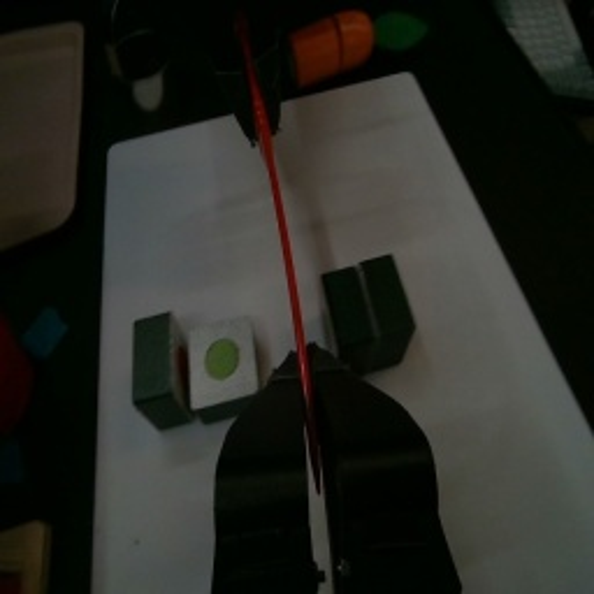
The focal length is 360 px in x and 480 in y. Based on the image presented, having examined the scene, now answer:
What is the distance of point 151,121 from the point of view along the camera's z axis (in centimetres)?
30.0

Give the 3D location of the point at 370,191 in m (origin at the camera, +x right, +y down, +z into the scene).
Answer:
(0.050, -0.056, 0.250)

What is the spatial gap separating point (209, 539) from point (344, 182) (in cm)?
18.6

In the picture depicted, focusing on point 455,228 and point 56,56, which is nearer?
point 455,228

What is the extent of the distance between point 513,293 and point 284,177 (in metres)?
0.161

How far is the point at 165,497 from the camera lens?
173 millimetres

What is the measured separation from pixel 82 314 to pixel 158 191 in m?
0.083

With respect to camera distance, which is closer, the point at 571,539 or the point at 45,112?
the point at 571,539

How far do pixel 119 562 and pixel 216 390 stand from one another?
73 mm

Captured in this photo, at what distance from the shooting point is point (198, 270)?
22.8cm

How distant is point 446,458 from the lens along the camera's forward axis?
0.175m

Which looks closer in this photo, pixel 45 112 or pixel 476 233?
pixel 476 233

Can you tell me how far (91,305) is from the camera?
0.230 m

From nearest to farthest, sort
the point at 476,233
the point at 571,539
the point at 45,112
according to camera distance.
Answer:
the point at 571,539 < the point at 476,233 < the point at 45,112

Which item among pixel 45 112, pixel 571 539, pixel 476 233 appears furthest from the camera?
pixel 45 112

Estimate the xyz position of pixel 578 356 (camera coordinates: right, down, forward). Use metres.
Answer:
(0.152, 0.024, 0.192)

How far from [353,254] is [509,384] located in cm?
10.2

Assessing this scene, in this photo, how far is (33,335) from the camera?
22.5 cm

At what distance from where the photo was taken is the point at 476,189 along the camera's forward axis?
0.248 meters

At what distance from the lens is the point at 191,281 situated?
224mm

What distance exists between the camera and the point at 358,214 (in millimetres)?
242

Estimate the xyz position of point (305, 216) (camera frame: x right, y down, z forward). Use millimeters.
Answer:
(4, -41, 244)

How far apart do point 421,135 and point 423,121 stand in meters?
0.013
